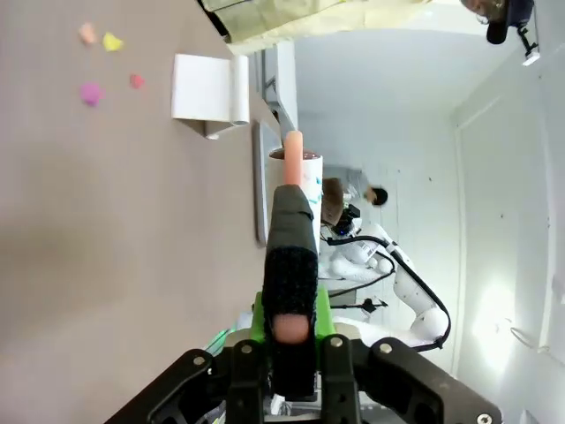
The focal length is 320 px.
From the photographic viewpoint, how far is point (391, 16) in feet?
2.282

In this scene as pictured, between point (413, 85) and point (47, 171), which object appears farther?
point (413, 85)

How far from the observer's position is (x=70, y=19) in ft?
0.637

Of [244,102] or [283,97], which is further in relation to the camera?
[283,97]

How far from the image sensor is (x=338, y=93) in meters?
3.678

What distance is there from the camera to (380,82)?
3330mm

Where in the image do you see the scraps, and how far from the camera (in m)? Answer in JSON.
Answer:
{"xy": [91, 93], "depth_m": 0.245}

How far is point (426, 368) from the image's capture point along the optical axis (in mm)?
89

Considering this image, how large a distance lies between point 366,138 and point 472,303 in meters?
2.522

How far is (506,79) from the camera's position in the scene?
239.8 centimetres

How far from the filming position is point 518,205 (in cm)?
240.9

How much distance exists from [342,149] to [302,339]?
4.214 m

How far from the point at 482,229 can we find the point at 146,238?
12.168 feet

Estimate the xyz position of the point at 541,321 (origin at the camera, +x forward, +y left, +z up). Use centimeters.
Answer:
(187.8, -199.2, -72.8)

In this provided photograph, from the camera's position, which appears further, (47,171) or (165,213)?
(165,213)

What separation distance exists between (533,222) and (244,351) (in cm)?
291.8

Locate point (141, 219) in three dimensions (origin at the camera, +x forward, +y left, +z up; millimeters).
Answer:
(343, 170, 11)

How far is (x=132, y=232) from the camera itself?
326 millimetres
